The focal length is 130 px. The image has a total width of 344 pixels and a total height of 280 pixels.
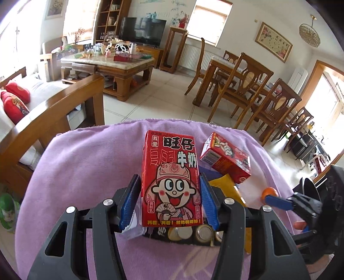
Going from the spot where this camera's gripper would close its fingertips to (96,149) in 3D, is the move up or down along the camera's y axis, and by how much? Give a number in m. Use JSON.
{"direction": "up", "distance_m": 0.028}

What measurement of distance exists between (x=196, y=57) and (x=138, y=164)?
3.299 m

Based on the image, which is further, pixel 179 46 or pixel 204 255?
pixel 179 46

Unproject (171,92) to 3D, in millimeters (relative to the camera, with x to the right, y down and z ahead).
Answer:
(24, -826, 2002)

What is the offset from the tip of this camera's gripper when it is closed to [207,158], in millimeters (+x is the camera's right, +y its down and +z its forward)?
(59, -13, 65)

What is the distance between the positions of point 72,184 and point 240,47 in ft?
11.924

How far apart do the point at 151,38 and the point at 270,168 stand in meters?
3.387

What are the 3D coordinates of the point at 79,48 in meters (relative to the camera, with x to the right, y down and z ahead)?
(-1.842, -1.961, 1.701)

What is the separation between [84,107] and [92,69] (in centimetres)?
89.8

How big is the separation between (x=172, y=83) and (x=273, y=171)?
2.344 metres

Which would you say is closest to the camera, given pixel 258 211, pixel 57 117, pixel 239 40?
pixel 258 211

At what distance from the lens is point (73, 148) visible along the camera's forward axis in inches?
6.44

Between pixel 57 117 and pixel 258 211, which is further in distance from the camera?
pixel 57 117

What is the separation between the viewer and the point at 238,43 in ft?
7.063

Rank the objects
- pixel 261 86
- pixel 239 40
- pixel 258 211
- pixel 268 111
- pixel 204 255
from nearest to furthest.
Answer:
pixel 258 211
pixel 204 255
pixel 261 86
pixel 268 111
pixel 239 40

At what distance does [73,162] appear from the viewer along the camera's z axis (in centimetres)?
14.9

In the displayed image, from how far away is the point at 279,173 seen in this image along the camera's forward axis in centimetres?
25.1

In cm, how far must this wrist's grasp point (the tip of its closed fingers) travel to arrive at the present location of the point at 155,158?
3.0

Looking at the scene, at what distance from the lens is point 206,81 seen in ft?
5.358

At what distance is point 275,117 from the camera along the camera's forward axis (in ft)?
4.616

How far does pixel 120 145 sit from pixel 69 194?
104 millimetres

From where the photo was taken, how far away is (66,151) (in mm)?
157

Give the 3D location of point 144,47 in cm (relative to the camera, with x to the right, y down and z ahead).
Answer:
(-56.3, -219.1, 241.6)

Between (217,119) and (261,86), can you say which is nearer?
(261,86)

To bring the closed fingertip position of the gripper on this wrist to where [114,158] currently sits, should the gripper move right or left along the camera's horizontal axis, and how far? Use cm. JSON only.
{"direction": "left", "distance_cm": 7.6}

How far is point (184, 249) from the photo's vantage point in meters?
0.119

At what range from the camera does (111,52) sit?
138.8 cm
